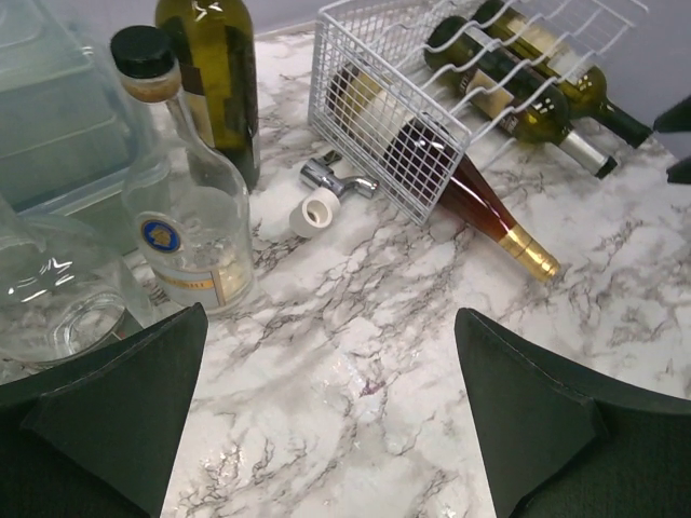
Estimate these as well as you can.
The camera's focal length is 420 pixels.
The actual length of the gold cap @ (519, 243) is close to 6.3 cm.
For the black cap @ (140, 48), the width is 2.7 cm.
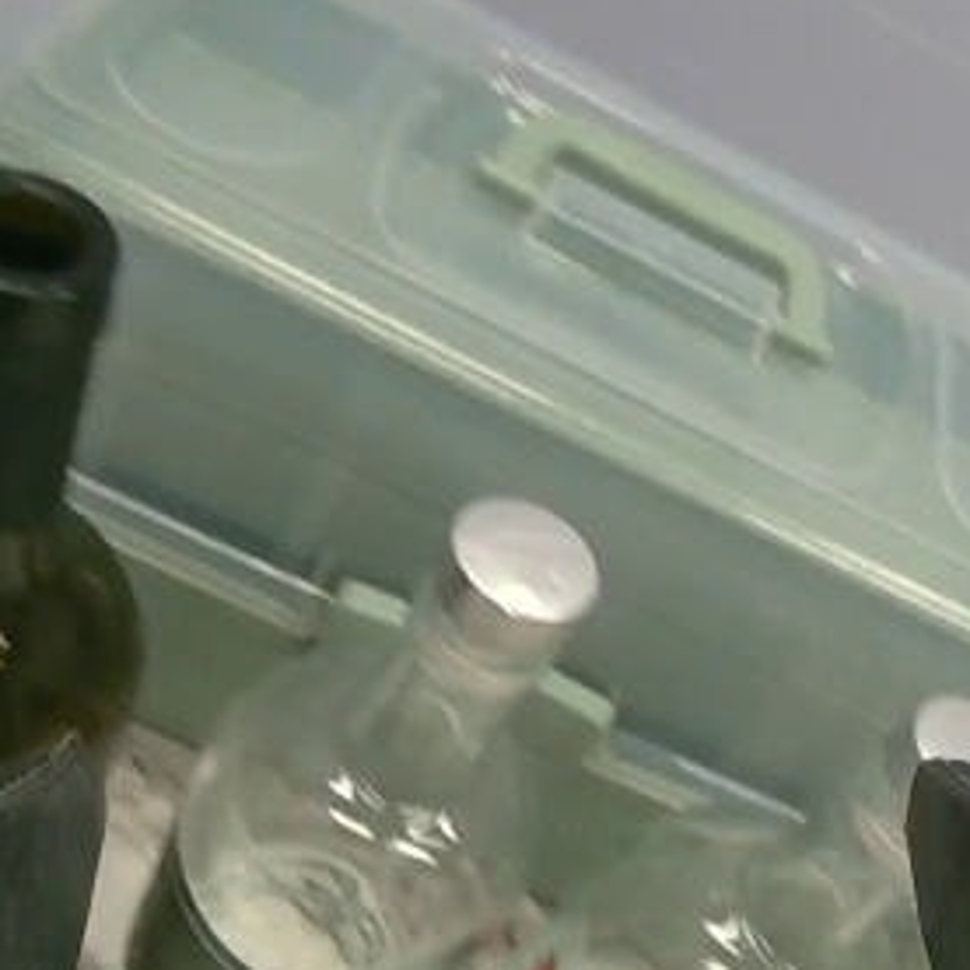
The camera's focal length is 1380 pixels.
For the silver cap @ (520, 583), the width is 3.2 cm.
